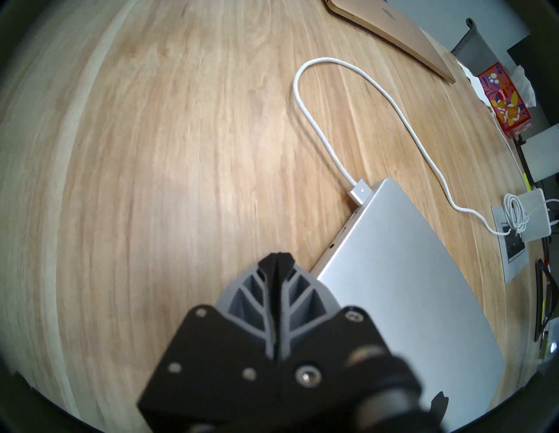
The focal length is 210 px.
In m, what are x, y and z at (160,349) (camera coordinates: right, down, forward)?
(-0.054, 0.062, 0.087)

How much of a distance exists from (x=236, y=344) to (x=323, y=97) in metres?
0.183

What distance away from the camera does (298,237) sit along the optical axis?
12.8cm

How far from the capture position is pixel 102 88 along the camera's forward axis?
0.105 m

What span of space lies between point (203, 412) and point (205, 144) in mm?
121

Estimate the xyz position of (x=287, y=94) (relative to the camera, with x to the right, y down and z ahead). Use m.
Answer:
(0.008, -0.092, 0.156)

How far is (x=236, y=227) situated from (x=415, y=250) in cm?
12.4

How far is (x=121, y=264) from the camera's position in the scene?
0.295ft

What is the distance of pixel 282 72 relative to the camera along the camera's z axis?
161 mm

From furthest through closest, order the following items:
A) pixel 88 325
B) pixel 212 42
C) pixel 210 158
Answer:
1. pixel 212 42
2. pixel 210 158
3. pixel 88 325

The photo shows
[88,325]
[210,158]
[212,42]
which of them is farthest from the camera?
[212,42]

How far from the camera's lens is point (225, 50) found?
0.146 meters

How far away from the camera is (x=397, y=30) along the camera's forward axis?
278mm

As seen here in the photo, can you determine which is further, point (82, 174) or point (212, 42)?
point (212, 42)

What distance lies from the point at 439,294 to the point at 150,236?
190 millimetres

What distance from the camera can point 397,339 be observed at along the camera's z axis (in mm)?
115

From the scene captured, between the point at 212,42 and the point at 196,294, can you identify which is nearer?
the point at 196,294

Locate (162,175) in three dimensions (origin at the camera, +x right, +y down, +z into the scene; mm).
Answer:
(-61, -21, 107)

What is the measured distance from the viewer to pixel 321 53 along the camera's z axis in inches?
7.48

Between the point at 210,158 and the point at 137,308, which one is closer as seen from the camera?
the point at 137,308

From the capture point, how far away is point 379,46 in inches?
9.90

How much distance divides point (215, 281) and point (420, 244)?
5.55 inches

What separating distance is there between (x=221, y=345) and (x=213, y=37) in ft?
0.656
